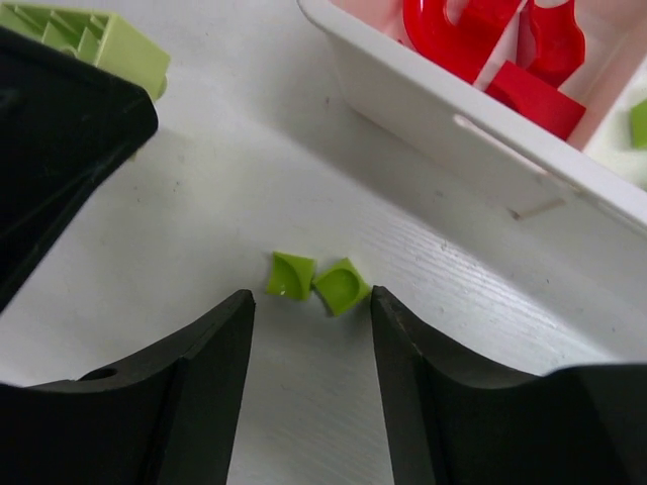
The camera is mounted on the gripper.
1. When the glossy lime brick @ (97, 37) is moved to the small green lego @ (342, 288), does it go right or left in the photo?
right
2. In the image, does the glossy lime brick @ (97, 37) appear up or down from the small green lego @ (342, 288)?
up
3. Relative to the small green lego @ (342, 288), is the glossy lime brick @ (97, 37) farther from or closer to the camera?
closer
